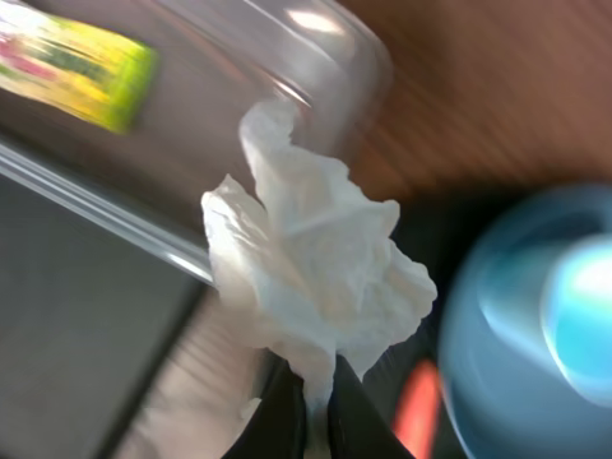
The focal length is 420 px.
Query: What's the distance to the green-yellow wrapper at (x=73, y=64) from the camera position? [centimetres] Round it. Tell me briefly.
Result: From the viewpoint of this photo, the green-yellow wrapper at (x=73, y=64) is 25 centimetres away.
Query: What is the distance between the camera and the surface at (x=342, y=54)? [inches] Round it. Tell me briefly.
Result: The surface at (x=342, y=54) sits 11 inches from the camera.
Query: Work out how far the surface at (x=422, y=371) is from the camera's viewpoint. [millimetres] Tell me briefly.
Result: In this image, the depth of the surface at (x=422, y=371) is roughly 278 millimetres.
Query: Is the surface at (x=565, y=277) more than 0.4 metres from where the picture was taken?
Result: no
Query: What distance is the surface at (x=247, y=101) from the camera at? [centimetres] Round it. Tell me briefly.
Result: From the viewpoint of this photo, the surface at (x=247, y=101) is 27 centimetres away.
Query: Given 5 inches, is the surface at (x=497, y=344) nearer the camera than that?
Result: no
